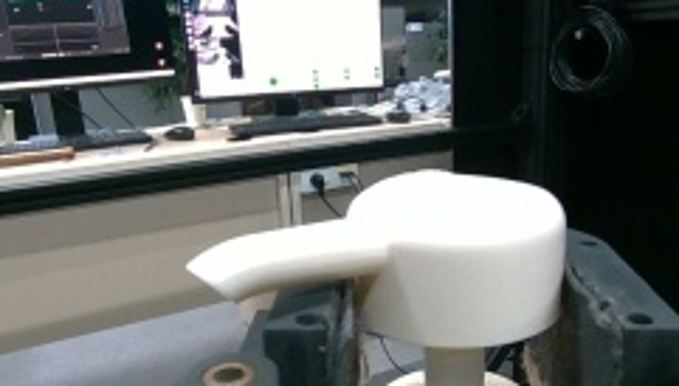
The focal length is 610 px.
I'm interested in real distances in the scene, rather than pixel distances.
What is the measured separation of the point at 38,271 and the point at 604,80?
134.1 centimetres

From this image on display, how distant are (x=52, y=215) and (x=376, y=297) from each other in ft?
5.09

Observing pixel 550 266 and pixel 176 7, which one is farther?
pixel 176 7

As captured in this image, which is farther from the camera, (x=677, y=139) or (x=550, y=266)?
(x=677, y=139)

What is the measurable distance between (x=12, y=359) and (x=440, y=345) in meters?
2.47

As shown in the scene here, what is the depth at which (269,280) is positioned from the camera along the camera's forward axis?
79mm

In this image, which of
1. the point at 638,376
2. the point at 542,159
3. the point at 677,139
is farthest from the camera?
the point at 542,159

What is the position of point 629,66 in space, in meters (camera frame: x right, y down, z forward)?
(0.583, -0.255, 1.193)

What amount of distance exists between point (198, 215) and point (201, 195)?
5.3 cm

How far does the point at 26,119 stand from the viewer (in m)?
1.94

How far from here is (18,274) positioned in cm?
147.9

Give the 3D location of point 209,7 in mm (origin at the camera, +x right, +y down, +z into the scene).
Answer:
(-369, -536, 1851)

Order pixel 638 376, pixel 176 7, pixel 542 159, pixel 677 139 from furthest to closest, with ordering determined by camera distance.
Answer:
pixel 176 7
pixel 542 159
pixel 677 139
pixel 638 376

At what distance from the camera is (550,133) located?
1.37m

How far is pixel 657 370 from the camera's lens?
0.233ft

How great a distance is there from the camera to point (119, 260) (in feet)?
5.14

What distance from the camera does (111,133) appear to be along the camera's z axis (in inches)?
72.44

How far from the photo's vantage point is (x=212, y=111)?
6.496 feet

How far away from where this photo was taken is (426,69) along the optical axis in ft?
17.77

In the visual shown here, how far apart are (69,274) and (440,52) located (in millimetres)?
4300

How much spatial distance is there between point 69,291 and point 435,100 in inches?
48.11

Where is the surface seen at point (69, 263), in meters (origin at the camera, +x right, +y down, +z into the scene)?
(-0.643, 0.172, 1.519)

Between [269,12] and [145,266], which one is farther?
[269,12]
